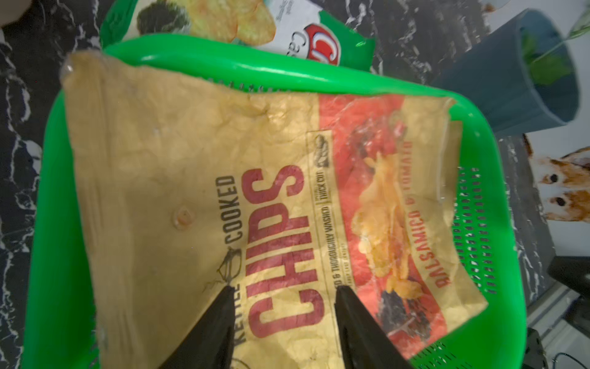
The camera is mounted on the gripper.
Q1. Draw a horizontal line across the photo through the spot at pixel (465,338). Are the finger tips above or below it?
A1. above

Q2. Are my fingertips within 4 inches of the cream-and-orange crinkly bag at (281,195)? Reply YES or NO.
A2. YES

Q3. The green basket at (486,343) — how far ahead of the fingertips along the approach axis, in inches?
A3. approx. 2.3 inches

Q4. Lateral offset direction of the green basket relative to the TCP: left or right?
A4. right

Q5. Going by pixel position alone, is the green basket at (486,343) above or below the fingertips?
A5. below

